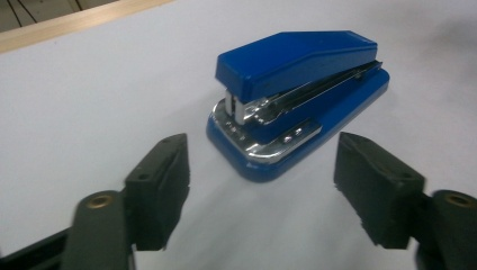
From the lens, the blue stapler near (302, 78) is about 11.9 centimetres away.
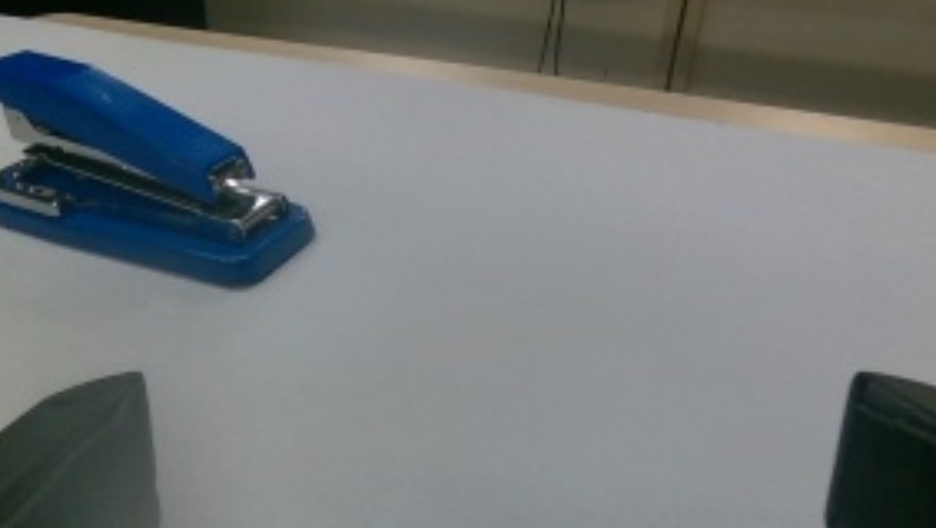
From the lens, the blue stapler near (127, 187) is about 26.6 centimetres away.
